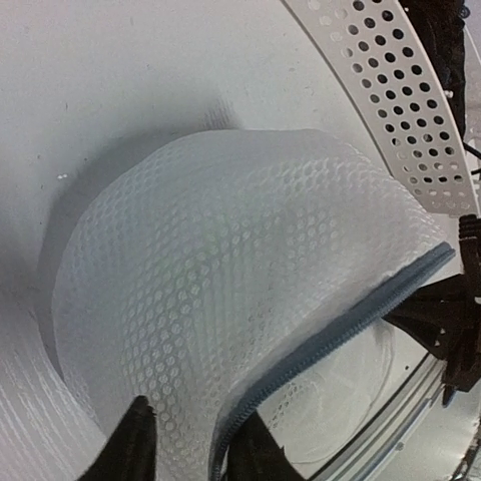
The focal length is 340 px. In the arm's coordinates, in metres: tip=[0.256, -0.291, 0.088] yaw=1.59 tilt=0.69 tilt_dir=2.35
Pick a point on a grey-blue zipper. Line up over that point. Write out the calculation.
Grey-blue zipper: at (399, 288)
Where the gripper would land: (192, 411)
Offset right in the image ≈ 0.033 m
Offset up in the image ≈ 0.039 m
Image right, in the arm's axes = (cos(yaw), sin(yaw)) = (cos(1.59), sin(1.59)) = (-0.019, 1.000)
Image up, in the arm's axes = (-sin(yaw), cos(yaw)) = (-1.000, -0.019)
Move = offset right · image right + offset up · image up = 0.033 · (-0.019, 1.000) + 0.039 · (-1.000, -0.019) = (-0.040, 0.032) m
New position = tip + move = (0.256, -0.291) + (-0.040, 0.032) = (0.216, -0.259) m
Length of the move = √((-0.040)² + 0.032²) = 0.051 m
Lined up before moving (within 0.02 m)? 0.051 ≥ 0.02, so no
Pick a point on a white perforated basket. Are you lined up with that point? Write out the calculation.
White perforated basket: at (368, 40)
Where the gripper would land: (192, 411)
Offset right in the image ≈ 0.160 m
Offset up in the image ≈ 0.194 m
Image right, in the arm's axes = (cos(yaw), sin(yaw)) = (cos(1.59), sin(1.59)) = (-0.019, 1.000)
Image up, in the arm's axes = (-sin(yaw), cos(yaw)) = (-1.000, -0.019)
Move = offset right · image right + offset up · image up = 0.160 · (-0.019, 1.000) + 0.194 · (-1.000, -0.019) = (-0.197, 0.156) m
New position = tip + move = (0.256, -0.291) + (-0.197, 0.156) = (0.059, -0.135) m
Length of the move = √((-0.197)² + 0.156²) = 0.251 m
Lined up (within 0.02 m)? 0.251 ≥ 0.02, so no
